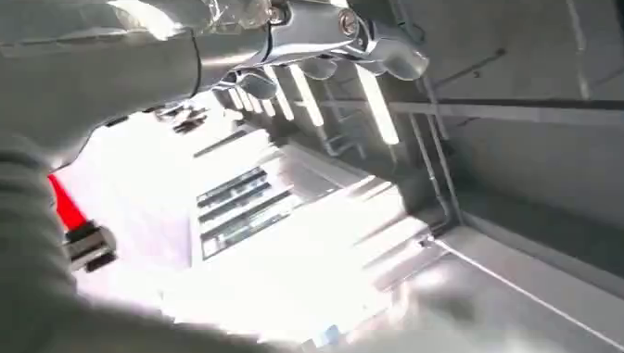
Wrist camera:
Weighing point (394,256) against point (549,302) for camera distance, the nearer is point (549,302).
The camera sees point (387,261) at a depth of 336 centimetres.
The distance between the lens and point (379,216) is 365 centimetres.
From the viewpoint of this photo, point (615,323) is 212 centimetres away.
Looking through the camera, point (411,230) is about 348 centimetres away.
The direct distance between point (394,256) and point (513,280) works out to 98 centimetres.
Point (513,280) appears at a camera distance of 267 centimetres.
